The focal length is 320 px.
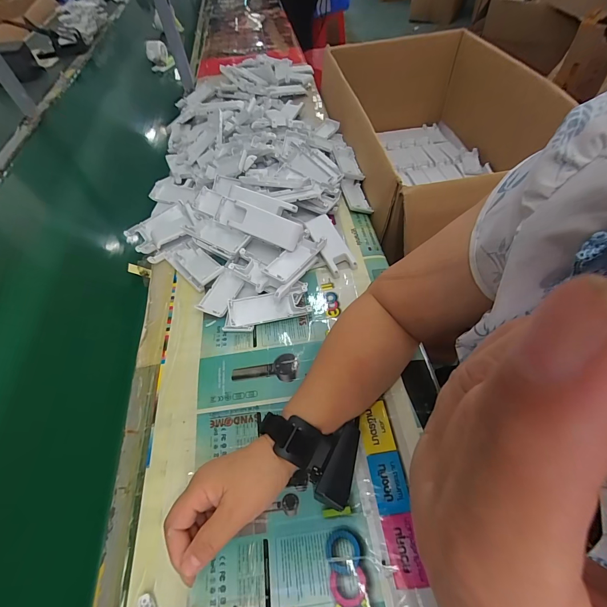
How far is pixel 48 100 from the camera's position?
941 millimetres

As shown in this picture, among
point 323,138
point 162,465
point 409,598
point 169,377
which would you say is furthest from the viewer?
point 323,138

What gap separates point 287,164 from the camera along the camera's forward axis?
53.3 centimetres

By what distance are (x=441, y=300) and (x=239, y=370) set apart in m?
0.24

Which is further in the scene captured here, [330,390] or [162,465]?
[162,465]

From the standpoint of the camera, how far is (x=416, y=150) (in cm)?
84.2

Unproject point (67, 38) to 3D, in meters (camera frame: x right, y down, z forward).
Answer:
(-0.859, -0.963, 1.162)

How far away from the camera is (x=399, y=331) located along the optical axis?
33.6cm

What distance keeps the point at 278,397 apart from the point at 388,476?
0.14m

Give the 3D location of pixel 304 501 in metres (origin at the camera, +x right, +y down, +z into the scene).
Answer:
(0.001, 0.191, 0.309)

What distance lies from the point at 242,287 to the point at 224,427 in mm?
187

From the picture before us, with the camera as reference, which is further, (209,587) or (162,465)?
(162,465)

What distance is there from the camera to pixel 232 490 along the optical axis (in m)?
0.25

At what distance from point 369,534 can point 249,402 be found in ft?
0.56

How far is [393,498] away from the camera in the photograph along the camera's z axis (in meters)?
0.30

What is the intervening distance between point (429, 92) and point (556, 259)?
3.093 ft

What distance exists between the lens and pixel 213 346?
1.335 feet

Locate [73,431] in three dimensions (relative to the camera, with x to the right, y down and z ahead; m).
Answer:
(-0.461, 0.256, 0.641)

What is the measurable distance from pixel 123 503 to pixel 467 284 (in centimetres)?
38.4

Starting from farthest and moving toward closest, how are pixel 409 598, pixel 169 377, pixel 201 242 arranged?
pixel 201 242 > pixel 169 377 > pixel 409 598

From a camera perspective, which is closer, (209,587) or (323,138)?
(209,587)

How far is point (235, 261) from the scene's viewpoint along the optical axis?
0.46 m

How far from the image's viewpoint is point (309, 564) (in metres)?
0.28
